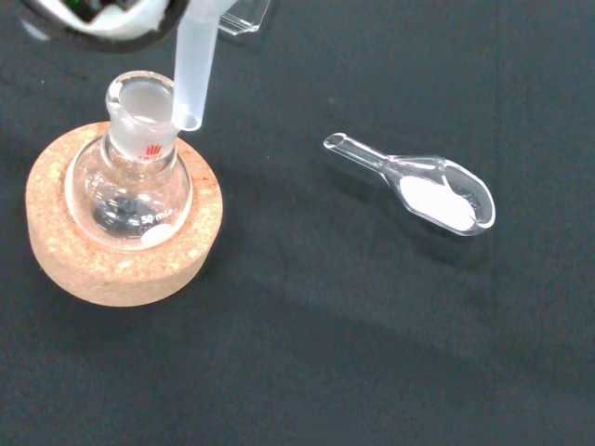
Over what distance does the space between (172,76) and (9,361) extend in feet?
0.56

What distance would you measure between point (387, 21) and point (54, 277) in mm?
290

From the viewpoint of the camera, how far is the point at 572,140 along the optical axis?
1.363ft

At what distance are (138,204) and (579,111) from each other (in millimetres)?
359

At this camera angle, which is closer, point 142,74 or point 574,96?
point 142,74

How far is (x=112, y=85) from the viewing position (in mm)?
185

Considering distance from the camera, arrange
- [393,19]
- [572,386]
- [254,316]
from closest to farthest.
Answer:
[254,316], [572,386], [393,19]

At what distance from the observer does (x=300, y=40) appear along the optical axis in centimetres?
36.7

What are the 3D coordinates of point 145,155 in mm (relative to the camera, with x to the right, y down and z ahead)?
(-54, -24, 198)

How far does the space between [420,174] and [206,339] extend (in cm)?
15.1

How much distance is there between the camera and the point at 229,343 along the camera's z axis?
254mm

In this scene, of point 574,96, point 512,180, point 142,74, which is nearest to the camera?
point 142,74

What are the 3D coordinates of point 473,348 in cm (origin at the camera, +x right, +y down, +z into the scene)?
(9.0, 6.5, 29.8)

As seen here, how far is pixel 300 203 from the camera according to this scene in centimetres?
30.5

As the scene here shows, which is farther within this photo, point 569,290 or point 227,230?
point 569,290

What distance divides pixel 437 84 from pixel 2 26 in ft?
0.88

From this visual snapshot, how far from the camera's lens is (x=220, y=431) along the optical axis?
235 mm

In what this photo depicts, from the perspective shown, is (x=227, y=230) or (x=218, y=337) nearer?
(x=218, y=337)

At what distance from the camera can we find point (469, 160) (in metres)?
0.37

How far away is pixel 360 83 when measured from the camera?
36.7 centimetres

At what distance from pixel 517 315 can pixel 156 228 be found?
0.21m

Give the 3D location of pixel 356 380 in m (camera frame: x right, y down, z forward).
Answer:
(0.026, 0.074, 0.267)

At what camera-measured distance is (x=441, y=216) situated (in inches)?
12.81
